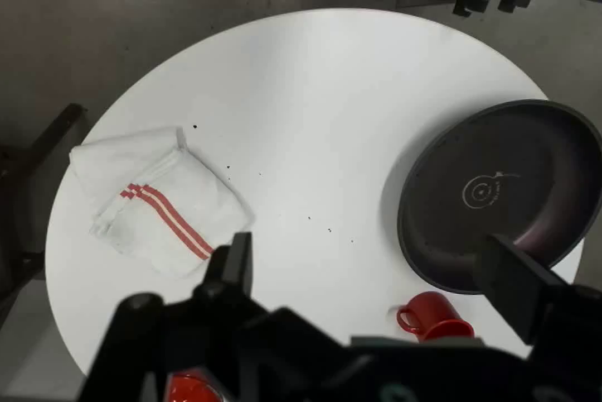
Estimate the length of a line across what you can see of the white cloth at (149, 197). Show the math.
True span: about 17.8 cm
Endpoints: (102, 239), (194, 157)
Span in the image = sqrt((194 - 102)^2 + (239 - 157)^2) = 123 px
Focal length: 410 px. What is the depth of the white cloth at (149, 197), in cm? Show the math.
Distance from the camera = focal length * true span / span in the image = 410 * 17.8 / 123 = 59.3 cm
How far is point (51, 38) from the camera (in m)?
1.184
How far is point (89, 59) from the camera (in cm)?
121.2
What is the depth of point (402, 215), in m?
0.592
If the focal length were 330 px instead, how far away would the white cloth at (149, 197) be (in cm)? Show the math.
Distance from the camera = focal length * true span / span in the image = 330 * 17.8 / 123 = 47.8 cm
